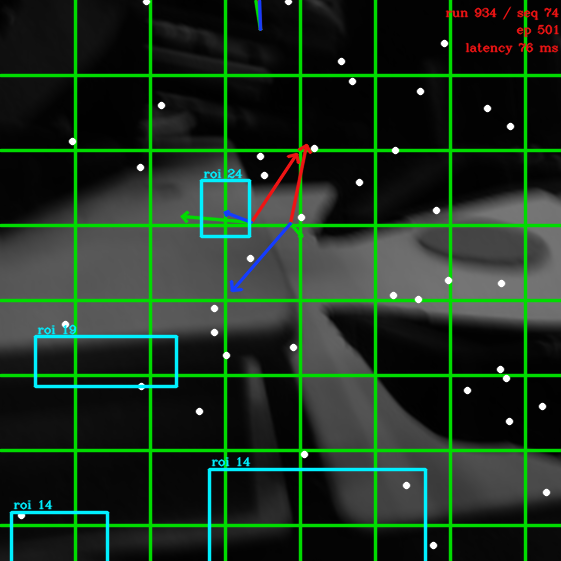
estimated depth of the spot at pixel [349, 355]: 19.9 cm
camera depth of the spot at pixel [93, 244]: 9.5 cm
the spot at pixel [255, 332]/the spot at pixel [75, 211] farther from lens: The spot at pixel [75, 211]
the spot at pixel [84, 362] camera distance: 6.5 cm
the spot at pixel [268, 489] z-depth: 13.5 cm
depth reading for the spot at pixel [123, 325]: 6.8 cm
